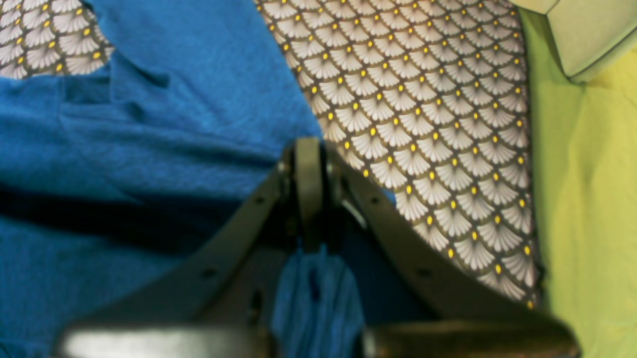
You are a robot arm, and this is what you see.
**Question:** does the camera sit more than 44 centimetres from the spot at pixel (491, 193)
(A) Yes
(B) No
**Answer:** (B) No

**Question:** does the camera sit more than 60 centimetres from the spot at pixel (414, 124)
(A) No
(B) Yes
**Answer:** (A) No

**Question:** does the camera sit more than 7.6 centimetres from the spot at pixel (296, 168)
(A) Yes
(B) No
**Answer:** (A) Yes

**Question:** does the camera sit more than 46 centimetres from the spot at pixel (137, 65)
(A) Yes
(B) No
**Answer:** (B) No

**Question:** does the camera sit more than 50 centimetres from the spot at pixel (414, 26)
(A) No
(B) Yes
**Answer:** (A) No

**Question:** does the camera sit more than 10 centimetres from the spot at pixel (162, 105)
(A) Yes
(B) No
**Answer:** (A) Yes

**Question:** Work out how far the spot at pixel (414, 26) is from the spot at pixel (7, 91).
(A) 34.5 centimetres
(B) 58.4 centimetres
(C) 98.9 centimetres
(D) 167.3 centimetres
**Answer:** (A) 34.5 centimetres

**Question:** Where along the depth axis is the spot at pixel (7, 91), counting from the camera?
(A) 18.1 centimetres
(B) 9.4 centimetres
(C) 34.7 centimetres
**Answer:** (A) 18.1 centimetres

